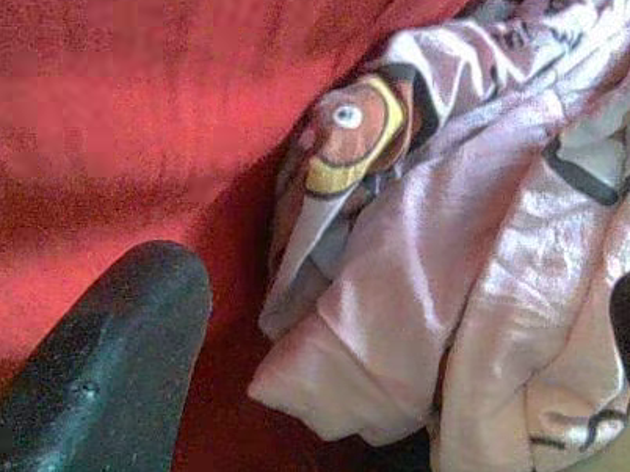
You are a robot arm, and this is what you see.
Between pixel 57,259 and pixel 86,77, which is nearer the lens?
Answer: pixel 86,77
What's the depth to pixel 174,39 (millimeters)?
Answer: 151
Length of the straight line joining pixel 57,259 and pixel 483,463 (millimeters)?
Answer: 215
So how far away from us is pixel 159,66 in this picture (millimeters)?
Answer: 154
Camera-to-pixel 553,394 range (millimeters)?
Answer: 282
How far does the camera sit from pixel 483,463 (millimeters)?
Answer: 295
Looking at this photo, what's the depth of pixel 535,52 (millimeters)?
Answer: 337
